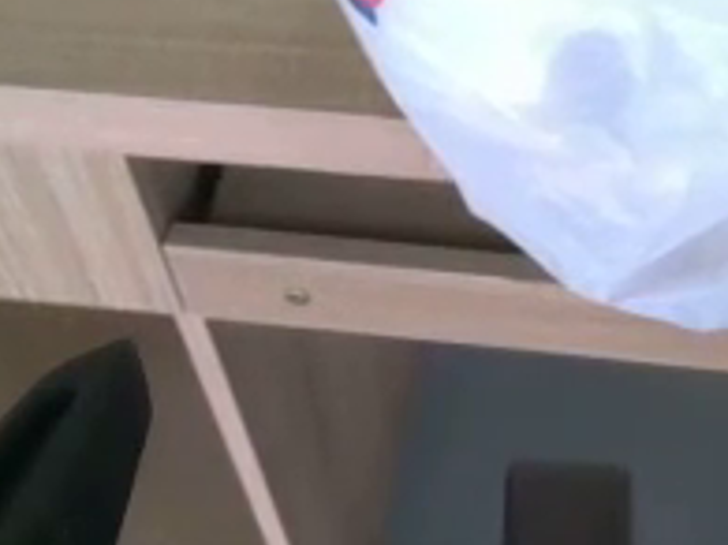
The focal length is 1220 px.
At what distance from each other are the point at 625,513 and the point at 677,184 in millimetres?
793

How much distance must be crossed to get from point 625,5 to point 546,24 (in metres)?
0.022

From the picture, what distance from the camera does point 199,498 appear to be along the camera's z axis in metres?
1.017

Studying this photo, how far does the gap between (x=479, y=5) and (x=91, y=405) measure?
249 mm

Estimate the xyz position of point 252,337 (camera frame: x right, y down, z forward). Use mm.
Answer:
(-58, 38, 672)

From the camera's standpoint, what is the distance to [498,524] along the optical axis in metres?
1.099

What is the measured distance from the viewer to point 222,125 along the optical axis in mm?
451

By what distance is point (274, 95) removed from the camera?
447 mm

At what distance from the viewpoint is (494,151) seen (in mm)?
364

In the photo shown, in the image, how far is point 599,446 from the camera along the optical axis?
1.139 m

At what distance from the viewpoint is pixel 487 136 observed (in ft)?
1.191

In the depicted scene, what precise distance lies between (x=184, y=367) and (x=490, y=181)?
29.91 inches

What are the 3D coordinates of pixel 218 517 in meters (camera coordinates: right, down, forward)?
(-0.116, 0.202, 1.002)

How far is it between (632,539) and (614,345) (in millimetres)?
595

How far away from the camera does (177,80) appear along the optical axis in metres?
0.455

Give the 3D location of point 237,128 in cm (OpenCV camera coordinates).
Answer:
(-4.3, -4.9, 45.1)

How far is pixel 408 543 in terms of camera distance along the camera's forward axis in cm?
109.8
